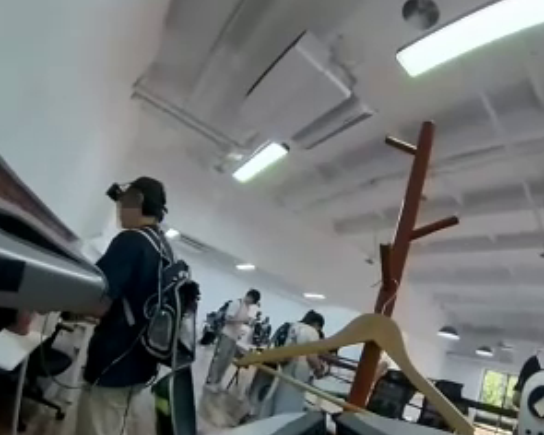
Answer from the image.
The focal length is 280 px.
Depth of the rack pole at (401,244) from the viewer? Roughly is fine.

The depth of the rack pole at (401,244) is 44cm.

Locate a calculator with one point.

I don't see the calculator anywhere in the frame.

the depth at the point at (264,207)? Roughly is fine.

Along the camera's viewing axis, the point at (264,207) is 498cm out.

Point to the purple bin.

I don't see any purple bin in this image.

